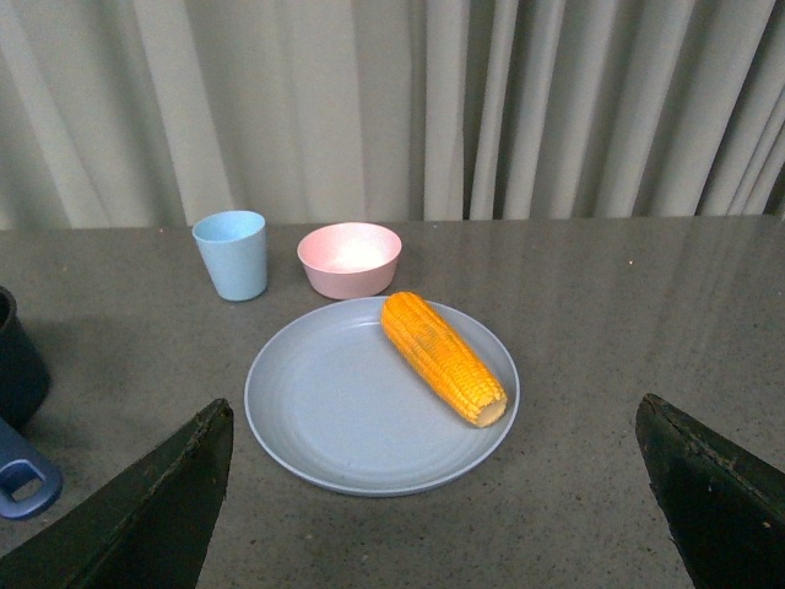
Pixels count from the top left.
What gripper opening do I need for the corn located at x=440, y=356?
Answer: About 4.7 cm
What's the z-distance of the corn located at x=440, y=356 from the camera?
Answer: About 40.6 cm
